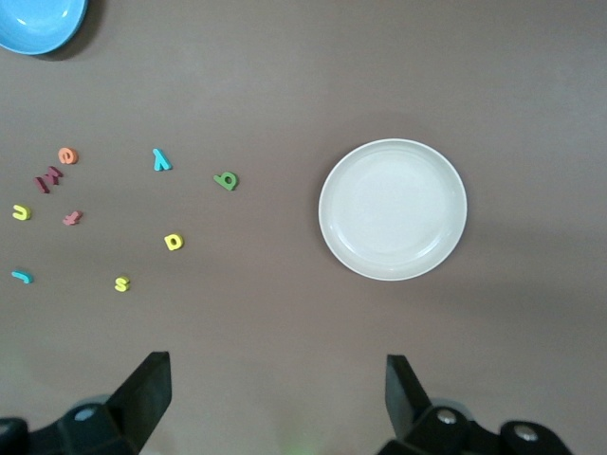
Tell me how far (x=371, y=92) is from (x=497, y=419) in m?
0.54

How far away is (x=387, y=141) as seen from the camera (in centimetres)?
47.9

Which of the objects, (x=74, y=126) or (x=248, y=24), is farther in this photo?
(x=74, y=126)

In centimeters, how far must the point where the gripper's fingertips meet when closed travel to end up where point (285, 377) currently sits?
49.5

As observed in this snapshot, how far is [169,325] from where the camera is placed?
2.069 feet

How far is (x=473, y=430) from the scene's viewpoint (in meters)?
0.10

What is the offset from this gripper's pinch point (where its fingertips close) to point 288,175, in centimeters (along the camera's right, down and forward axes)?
(-1.4, -13.7, 37.1)

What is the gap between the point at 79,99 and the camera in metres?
0.56

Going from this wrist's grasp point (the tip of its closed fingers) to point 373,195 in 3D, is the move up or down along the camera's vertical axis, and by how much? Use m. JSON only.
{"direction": "up", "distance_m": 0.107}

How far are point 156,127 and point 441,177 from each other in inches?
16.52

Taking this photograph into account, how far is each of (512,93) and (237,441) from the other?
715 millimetres

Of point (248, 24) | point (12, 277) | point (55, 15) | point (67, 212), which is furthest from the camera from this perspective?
point (12, 277)

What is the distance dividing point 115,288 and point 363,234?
0.43 m

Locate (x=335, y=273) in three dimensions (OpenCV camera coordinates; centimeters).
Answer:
(4.5, 6.8, 56.0)

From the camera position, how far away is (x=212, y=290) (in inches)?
23.63

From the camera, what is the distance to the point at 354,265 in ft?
1.75

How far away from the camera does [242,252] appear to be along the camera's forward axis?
22.67 inches

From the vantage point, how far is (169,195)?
0.57 meters

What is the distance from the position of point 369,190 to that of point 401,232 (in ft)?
0.25

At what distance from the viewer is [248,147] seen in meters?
0.53

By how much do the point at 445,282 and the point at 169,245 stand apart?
1.404 ft

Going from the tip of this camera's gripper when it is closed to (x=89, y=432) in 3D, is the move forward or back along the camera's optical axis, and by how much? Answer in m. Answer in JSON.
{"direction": "back", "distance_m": 0.066}

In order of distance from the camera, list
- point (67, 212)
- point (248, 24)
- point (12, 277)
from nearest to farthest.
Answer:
point (248, 24), point (67, 212), point (12, 277)

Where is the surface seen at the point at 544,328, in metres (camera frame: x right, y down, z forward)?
(0.346, 0.144, 0.527)

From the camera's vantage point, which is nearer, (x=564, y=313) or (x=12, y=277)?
(x=564, y=313)

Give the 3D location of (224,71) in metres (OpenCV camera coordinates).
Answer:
(-0.115, -0.222, 0.514)

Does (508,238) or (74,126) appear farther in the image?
(74,126)
